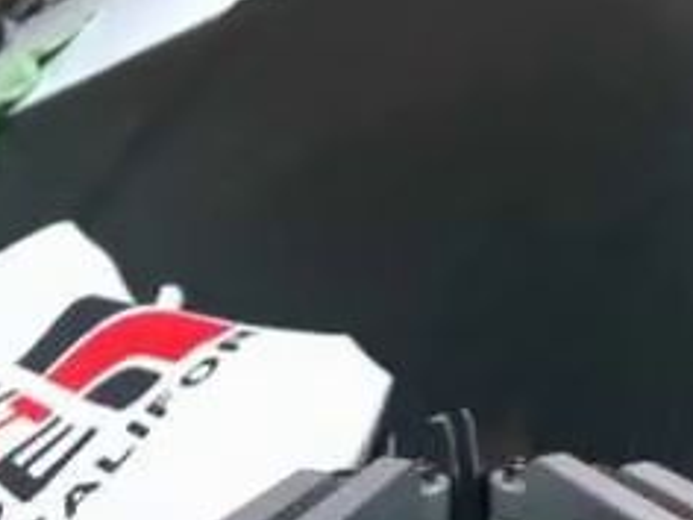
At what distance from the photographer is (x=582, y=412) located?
0.649ft

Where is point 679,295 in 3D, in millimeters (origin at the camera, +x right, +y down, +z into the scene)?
(70, 7, 200)

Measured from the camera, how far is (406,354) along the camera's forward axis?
24.5 centimetres

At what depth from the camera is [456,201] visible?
274mm

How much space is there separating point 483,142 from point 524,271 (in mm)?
63

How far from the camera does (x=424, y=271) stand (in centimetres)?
26.2

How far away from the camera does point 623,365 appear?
0.650ft

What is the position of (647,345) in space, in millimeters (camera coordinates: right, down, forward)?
(62, 17, 197)

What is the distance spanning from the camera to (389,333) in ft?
0.837

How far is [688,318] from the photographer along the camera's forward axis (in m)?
0.195

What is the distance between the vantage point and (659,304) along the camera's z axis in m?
0.202

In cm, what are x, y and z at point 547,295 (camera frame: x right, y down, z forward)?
(4.7, 0.8, 22.6)

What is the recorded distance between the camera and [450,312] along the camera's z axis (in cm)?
24.4
